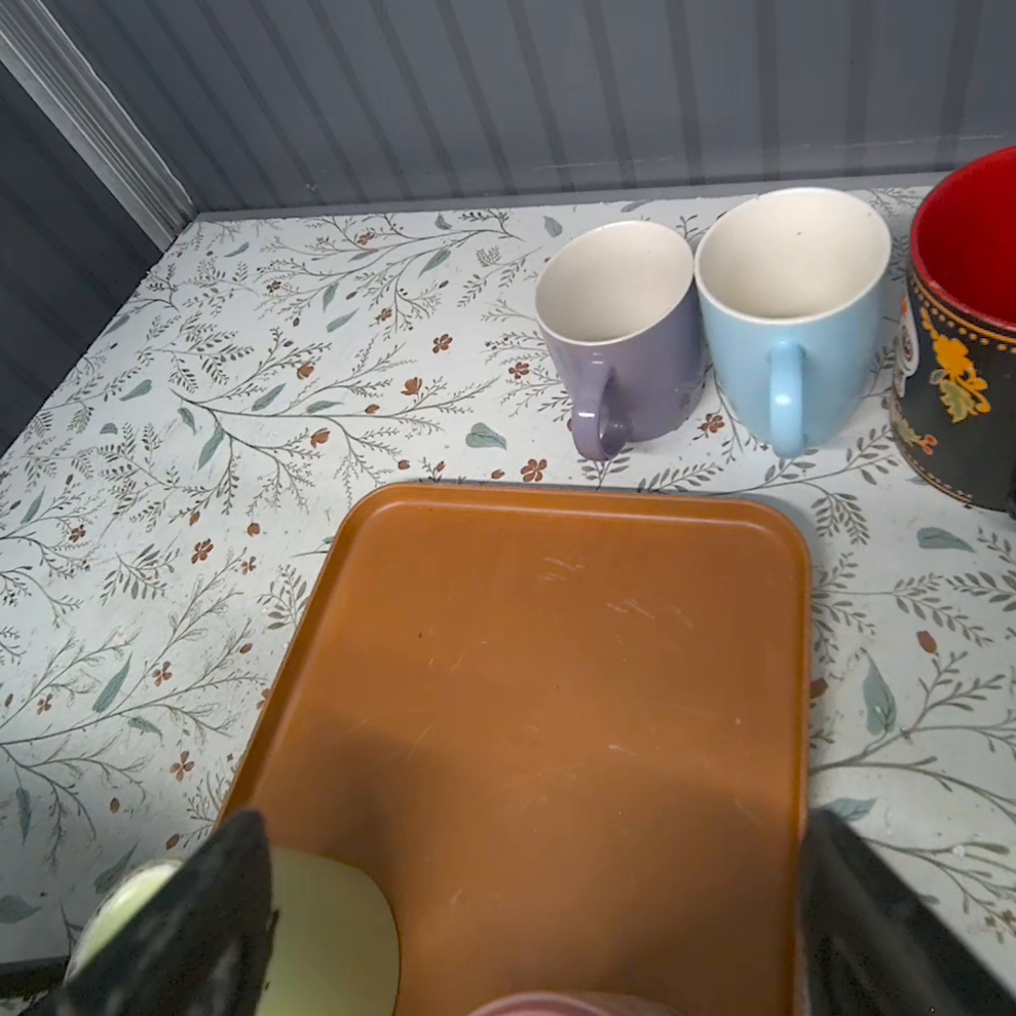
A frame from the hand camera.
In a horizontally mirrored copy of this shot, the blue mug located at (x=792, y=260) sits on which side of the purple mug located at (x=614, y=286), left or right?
Left.
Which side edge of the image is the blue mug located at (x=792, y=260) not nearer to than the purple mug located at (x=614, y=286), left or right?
Left.
